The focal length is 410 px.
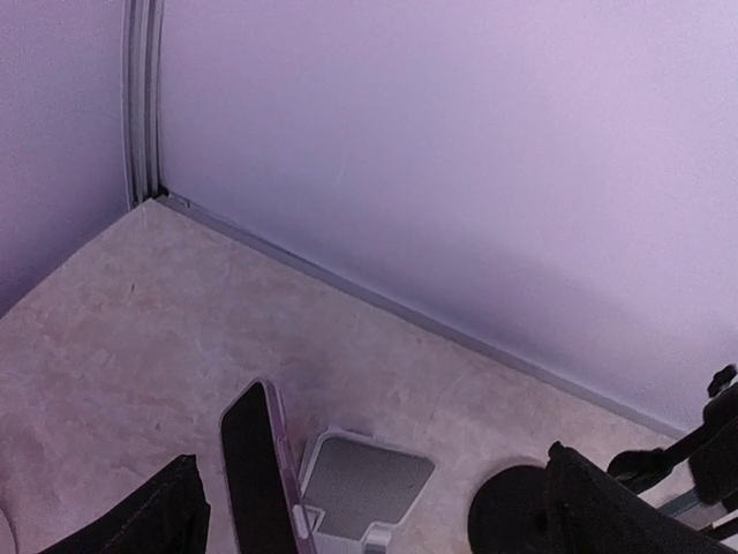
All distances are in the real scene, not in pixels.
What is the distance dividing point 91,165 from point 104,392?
26.3 centimetres

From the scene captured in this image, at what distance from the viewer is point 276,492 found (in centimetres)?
20.3

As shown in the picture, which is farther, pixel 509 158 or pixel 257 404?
pixel 509 158

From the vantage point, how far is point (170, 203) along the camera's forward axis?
456mm

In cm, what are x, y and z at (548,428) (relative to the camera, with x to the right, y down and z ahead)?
(17.5, 14.8, 35.6)

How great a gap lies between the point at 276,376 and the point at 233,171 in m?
0.232

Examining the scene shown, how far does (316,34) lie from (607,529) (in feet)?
1.192

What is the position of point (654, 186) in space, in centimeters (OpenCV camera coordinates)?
(23.5, -7.6, 27.5)

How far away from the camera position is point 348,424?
1.028 feet

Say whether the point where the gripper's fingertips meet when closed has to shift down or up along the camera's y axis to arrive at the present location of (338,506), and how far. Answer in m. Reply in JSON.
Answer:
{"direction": "down", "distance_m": 0.081}

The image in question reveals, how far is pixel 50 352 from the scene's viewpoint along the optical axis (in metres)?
0.269

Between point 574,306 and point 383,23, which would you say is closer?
point 383,23

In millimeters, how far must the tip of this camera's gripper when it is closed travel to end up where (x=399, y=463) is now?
111

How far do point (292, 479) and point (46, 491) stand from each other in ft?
0.624

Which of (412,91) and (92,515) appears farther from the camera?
(412,91)

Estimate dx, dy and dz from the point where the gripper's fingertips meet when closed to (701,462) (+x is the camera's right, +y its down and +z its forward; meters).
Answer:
(0.130, 0.022, 0.018)

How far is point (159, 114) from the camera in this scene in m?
0.409

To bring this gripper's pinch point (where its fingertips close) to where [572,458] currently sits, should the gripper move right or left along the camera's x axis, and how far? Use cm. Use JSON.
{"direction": "right", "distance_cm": 4.7}

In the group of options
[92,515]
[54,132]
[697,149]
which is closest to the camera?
[92,515]

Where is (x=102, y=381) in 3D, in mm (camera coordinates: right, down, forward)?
(-215, 83, 271)

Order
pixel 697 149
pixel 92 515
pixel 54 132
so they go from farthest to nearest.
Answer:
pixel 54 132
pixel 697 149
pixel 92 515

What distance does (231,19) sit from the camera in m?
0.312

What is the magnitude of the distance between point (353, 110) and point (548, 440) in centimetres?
35.4

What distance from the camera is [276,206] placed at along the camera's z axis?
0.428m

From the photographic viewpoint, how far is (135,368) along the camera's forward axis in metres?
0.289

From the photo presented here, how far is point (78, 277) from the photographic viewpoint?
0.330m

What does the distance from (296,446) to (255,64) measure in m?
0.334
